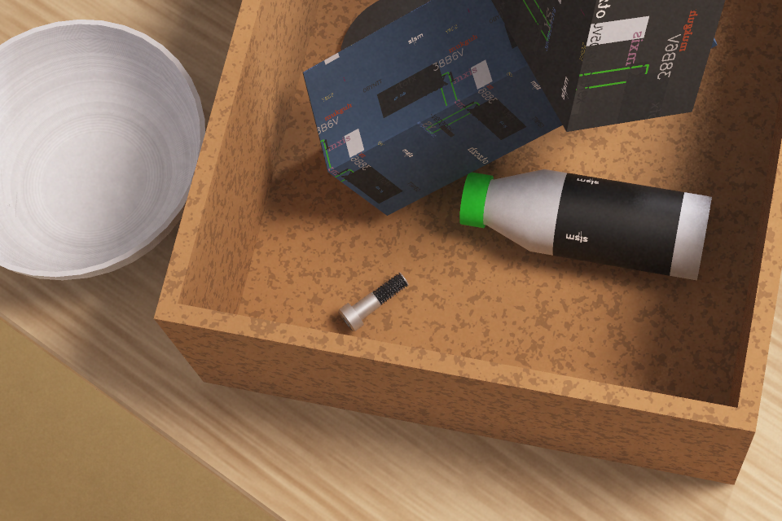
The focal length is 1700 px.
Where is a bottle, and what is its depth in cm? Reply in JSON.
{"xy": [592, 219], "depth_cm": 92.2}
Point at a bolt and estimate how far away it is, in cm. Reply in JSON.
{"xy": [371, 302], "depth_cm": 95.5}
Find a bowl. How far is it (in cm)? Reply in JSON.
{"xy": [92, 147], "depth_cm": 101.8}
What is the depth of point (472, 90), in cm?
88.6
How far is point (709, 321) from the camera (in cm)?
94.3
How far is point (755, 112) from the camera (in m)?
0.982
